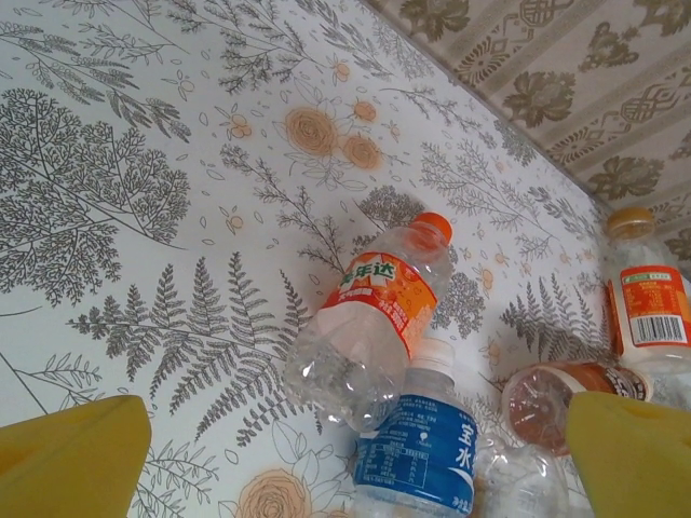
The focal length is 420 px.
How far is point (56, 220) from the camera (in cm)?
20.8
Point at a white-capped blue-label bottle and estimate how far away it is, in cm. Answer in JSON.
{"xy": [414, 472], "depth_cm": 19.6}
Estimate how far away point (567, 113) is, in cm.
42.8
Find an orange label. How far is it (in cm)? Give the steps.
Pixel: (380, 281)
Edge pixels: (346, 274), (429, 322)
Apparent span = √((429 - 346)² + (322 - 274)²) = 96 px
Actual span ≈ 5.4 cm
Depth = focal length · actual span / apparent span = 420 · 5.4 / 96 = 23.6 cm
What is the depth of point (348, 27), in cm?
35.1
